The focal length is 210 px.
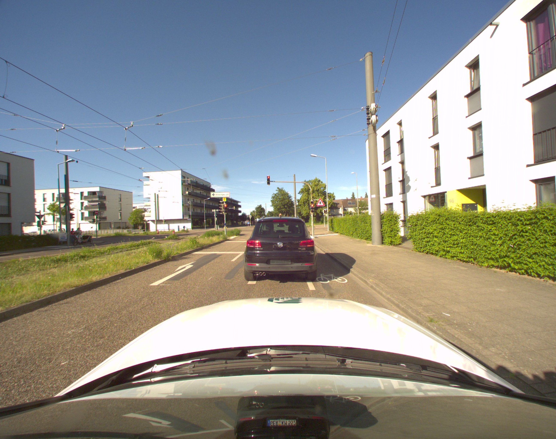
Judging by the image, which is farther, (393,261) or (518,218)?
(393,261)

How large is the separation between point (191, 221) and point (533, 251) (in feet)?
197

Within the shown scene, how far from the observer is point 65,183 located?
24.0 m

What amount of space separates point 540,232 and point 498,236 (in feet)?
2.77

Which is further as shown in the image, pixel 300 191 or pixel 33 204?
pixel 300 191

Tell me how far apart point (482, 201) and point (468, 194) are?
761mm

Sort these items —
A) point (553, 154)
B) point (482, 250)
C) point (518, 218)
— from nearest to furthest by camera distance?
point (518, 218) → point (482, 250) → point (553, 154)

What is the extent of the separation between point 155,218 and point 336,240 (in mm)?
57217

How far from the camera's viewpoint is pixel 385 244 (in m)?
10.6

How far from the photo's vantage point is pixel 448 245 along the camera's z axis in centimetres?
673

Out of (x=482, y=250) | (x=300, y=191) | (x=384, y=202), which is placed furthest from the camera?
(x=300, y=191)

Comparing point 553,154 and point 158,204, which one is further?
point 158,204

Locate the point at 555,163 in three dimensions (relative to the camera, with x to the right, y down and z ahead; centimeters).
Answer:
(868, -170, 660)

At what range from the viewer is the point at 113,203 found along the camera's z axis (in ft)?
210

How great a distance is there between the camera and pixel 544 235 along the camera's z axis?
13.7ft

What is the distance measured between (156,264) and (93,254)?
616 cm

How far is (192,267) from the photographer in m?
6.97

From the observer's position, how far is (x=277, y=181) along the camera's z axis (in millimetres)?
19734

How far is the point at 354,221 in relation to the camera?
1482 cm

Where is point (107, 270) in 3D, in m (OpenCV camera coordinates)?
(-5.11, 1.52, 6.11)

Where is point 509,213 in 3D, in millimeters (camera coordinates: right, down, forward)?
(5144, -103, 4708)

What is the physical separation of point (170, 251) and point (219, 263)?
9.54 ft

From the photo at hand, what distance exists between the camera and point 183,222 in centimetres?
5853
